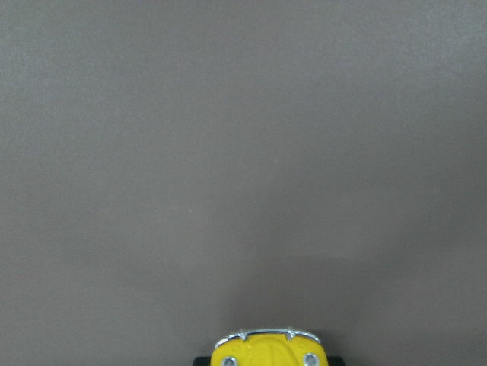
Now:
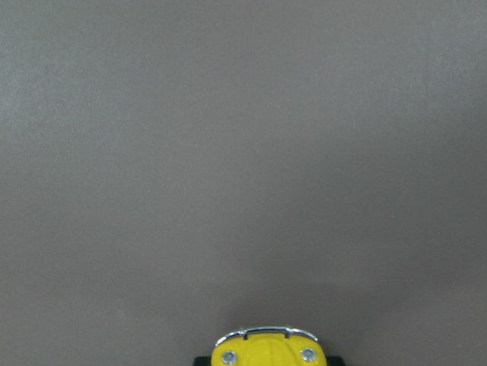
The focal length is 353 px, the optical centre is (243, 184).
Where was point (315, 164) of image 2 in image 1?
[316, 220]
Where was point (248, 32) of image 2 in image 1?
[239, 74]
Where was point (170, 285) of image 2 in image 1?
[174, 353]
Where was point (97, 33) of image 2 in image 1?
[70, 83]
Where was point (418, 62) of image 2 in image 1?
[425, 99]
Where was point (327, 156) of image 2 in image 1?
[329, 211]
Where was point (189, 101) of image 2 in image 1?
[179, 158]
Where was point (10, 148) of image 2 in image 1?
out of view
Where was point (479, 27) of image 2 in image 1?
out of view
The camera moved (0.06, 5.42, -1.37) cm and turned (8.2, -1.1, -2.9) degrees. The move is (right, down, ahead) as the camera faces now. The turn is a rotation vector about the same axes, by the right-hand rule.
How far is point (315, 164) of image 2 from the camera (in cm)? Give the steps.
Same point in image 1: (316, 220)
Lens distortion: small
With the camera's turn undone = (316, 220) rotated by (-8.2, 1.1, 2.9) degrees = (322, 276)
Shift in y = 276 - 164 = 112 px
Pixels from centre = 276 - 184 = 92 px
Depth = (focal length * move down - pixels from centre * move ahead) / shift = (353 * 5.42 - 92 * (-1.37)) / 112 = (1913.26 - (-126.04)) / 112 = 2039.3 / 112 = 18.2 cm
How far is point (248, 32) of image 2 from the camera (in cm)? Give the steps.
Same point in image 1: (239, 74)
Lens distortion: small
With the camera's turn undone = (239, 74) rotated by (-8.2, 1.1, 2.9) degrees = (250, 127)
Shift in y = 127 - 32 = 95 px
Pixels from centre = 127 - 184 = -57 px
Depth = (focal length * move down - pixels from centre * move ahead) / shift = (353 * 5.42 - (-57) * (-1.37)) / 95 = (1913.26 - 78.09) / 95 = 1835.17 / 95 = 19.3 cm
